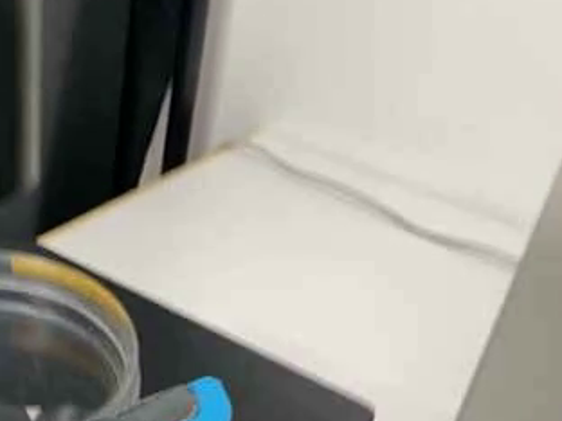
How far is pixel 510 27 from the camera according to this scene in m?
0.816

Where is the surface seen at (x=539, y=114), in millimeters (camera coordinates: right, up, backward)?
(249, 91, -826)

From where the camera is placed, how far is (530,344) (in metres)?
0.123

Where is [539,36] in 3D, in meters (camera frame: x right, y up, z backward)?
(0.241, 0.161, -0.808)

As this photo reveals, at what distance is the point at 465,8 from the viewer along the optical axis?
828 mm

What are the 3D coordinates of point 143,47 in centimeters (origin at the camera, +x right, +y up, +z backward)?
(-15.2, 17.9, -90.7)

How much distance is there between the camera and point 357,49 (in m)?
0.880

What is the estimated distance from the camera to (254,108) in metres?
0.948

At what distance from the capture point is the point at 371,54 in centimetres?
87.5

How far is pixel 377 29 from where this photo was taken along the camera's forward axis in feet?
2.842

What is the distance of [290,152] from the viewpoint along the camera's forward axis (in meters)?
0.940

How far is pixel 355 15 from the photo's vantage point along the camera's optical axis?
871mm
